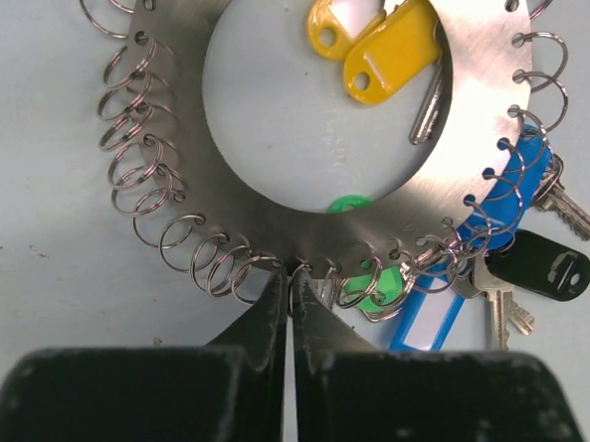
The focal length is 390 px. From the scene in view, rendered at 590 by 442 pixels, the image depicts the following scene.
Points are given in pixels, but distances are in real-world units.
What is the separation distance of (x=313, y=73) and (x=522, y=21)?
0.071 metres

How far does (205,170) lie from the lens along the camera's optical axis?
0.144 metres

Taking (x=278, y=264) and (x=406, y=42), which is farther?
(x=278, y=264)

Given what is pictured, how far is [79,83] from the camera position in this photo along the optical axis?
13.7 centimetres

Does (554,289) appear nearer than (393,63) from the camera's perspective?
No

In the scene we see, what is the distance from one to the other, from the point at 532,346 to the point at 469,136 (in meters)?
0.102

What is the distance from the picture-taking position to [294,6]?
5.23 inches

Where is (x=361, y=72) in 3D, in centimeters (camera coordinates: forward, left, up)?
(13.6, -2.3, 5.2)

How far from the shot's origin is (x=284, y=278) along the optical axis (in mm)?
127

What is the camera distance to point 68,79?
13.7 centimetres

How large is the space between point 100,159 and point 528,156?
0.513 ft

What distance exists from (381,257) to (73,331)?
5.18 inches

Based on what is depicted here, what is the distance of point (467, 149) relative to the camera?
13.9cm

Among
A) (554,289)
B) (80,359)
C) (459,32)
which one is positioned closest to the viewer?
(80,359)

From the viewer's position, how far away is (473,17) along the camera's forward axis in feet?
0.422

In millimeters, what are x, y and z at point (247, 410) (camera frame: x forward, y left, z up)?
(43, 5, -21)

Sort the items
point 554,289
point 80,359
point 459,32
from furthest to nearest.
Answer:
1. point 554,289
2. point 459,32
3. point 80,359

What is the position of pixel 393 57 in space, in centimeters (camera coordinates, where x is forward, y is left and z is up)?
(13.3, -3.4, 5.6)

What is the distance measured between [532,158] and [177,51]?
0.429 ft

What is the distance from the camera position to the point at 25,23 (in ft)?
0.434

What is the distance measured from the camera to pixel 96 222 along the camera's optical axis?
15.0 cm

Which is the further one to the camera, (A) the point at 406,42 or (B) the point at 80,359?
(A) the point at 406,42

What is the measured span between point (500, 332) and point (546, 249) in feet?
0.136
